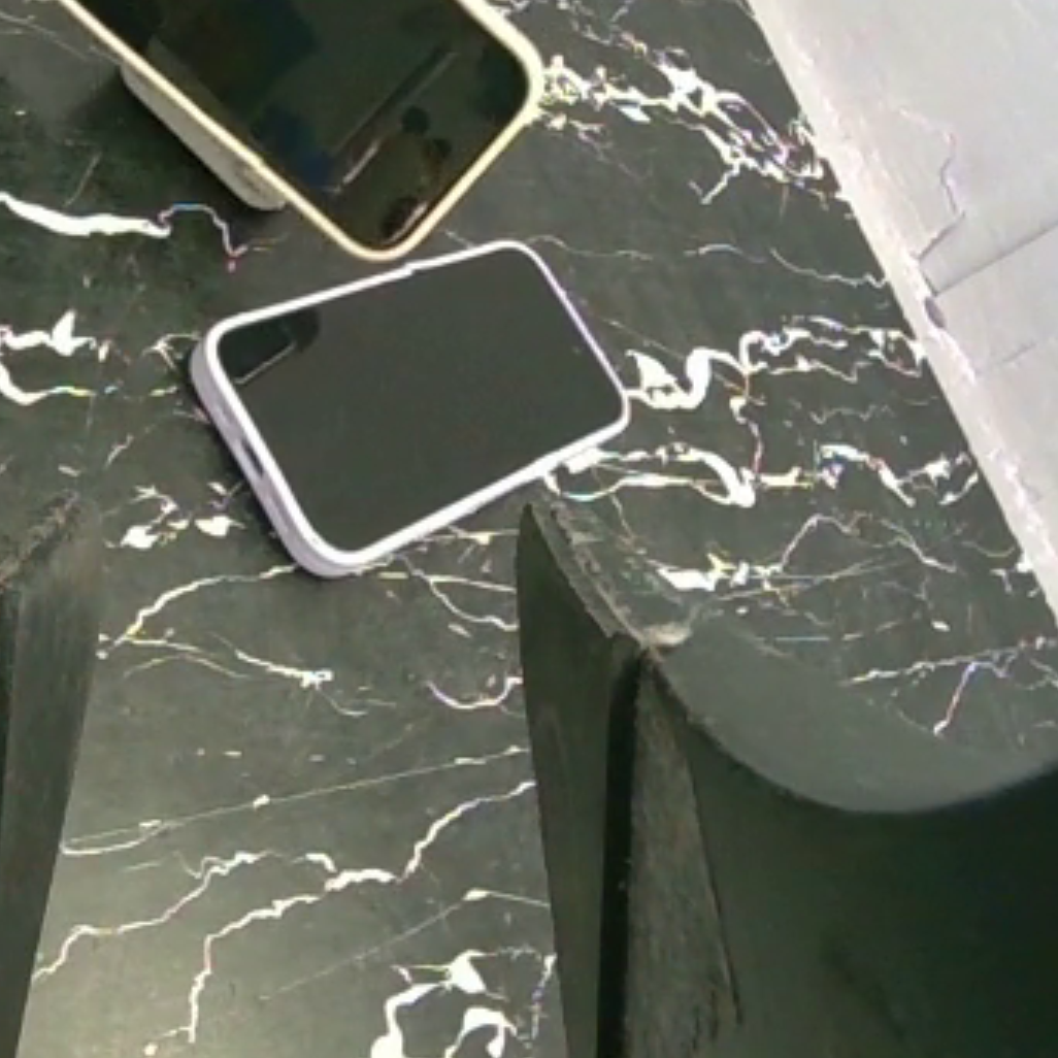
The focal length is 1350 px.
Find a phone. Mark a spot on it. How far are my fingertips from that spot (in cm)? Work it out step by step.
Where the fingertips would meet: at (302, 522), depth ≈ 14.9 cm
Phone: at (403, 394), depth ≈ 39.0 cm
Ahead = object depth - fingertip depth = 39.0 - 14.9 = 24.1 cm
Right of the fingertips ≈ 1.7 cm
Down from the fingertips ≈ -0.9 cm
Total distance = sqrt(ahead^2 + right^2 + down^2) = sqrt(24.1^2 + 1.7^2 + (-0.9)^2) = 24.2 cm
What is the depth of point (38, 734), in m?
0.12
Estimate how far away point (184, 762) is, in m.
0.31
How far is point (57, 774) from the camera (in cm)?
12.6
